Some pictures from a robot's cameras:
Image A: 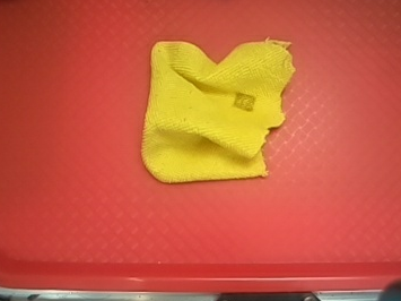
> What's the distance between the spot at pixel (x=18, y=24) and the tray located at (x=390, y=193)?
around 33.3 centimetres
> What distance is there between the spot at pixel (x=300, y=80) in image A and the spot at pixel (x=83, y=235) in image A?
around 20.8 centimetres
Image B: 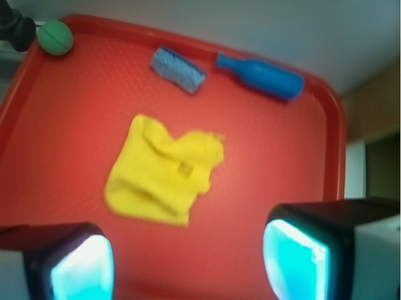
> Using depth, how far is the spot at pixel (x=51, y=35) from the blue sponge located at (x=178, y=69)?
around 16.1 centimetres
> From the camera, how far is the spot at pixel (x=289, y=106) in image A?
around 29.4 centimetres
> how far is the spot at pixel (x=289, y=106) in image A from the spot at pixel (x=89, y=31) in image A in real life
around 17.3 centimetres
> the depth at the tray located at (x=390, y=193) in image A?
around 27.8 centimetres
